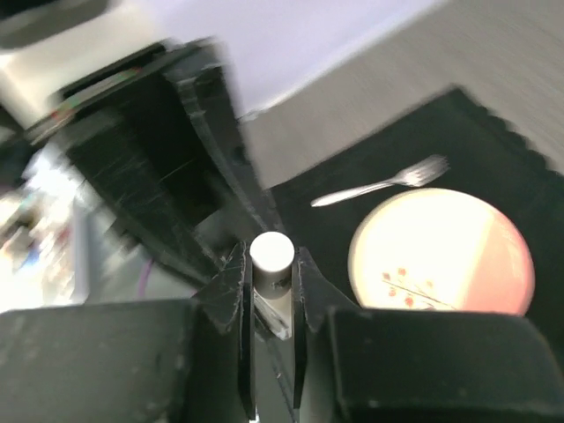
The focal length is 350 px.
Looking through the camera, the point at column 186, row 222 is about 140 mm away.
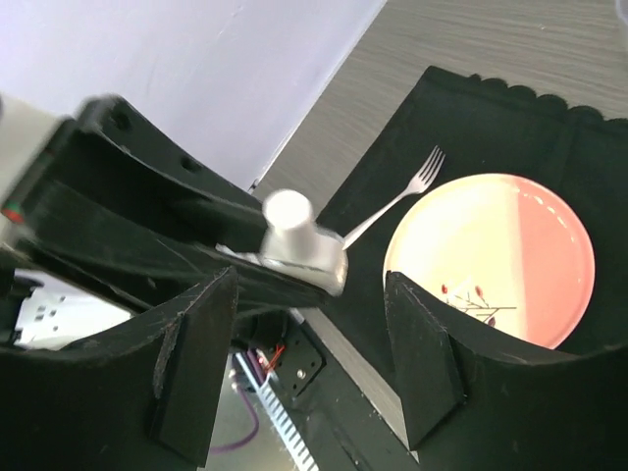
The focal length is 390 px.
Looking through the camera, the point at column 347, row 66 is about 643 mm away.
